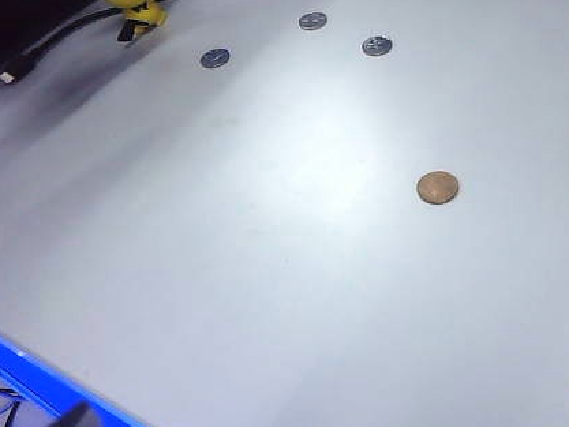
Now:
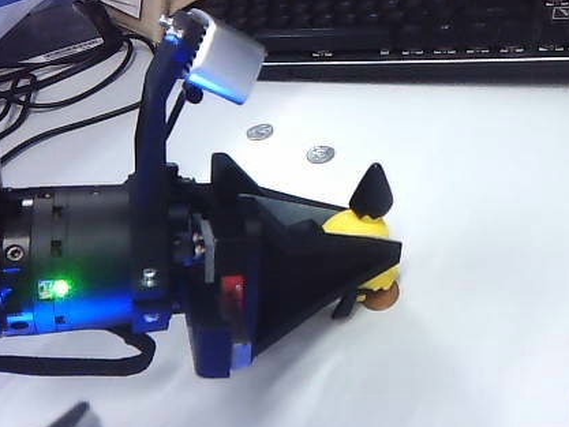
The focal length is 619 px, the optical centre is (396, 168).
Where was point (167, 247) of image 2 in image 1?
moved
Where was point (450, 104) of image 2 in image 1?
out of view
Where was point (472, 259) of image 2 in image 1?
[539, 160]
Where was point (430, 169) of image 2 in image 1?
[494, 65]
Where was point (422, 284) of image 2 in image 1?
[484, 182]
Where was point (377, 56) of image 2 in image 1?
out of view
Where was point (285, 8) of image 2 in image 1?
out of view
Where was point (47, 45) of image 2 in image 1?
out of view
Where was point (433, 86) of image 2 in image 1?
out of view
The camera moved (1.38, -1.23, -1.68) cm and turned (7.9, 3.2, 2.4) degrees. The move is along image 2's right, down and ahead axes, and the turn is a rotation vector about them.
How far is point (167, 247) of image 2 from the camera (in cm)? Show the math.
In image 1: it moved, so can't triangulate
Estimated depth ≈ 21.7 cm
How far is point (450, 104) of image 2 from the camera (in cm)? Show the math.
In image 1: out of view, so can't triangulate
Estimated depth ≈ 42.9 cm
